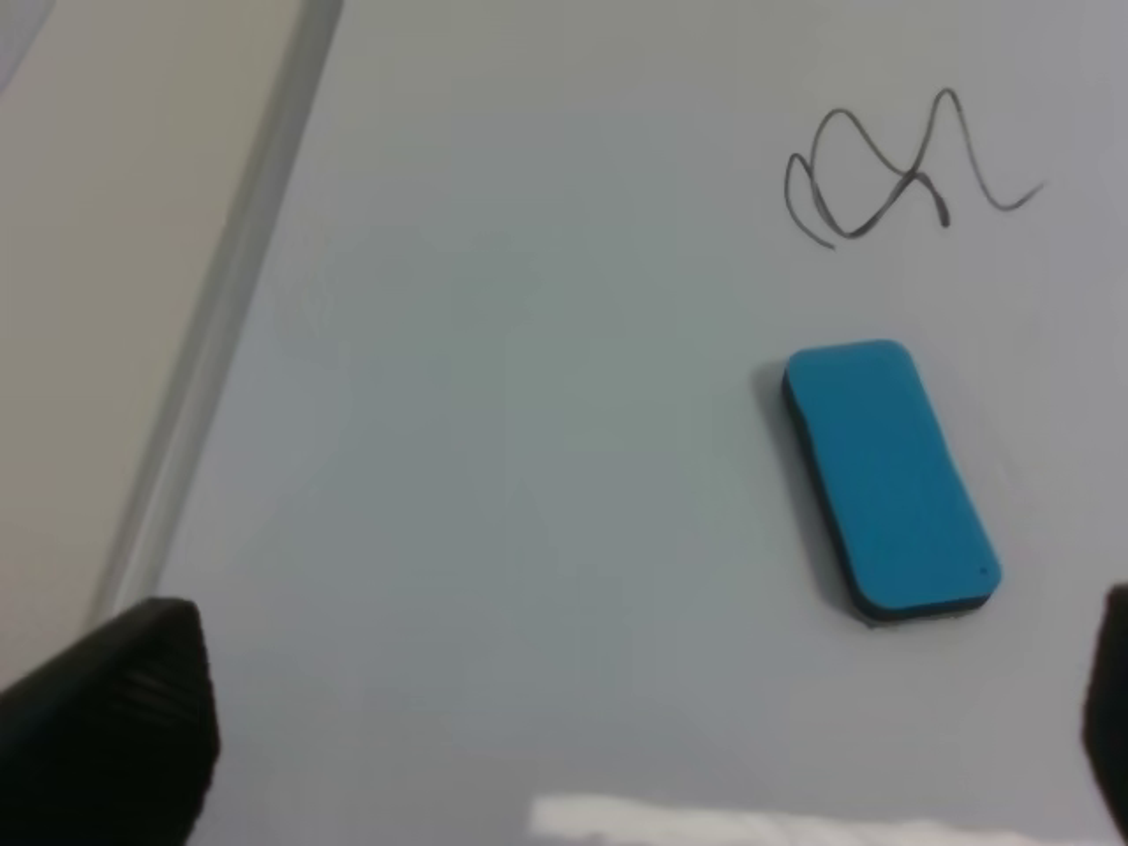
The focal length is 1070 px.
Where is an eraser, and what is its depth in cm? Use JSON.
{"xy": [887, 478], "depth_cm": 34.3}
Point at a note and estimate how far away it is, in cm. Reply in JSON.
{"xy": [901, 171], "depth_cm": 42.4}
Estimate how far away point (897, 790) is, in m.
0.31
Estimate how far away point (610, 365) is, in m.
0.38
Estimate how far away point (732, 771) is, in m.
0.31
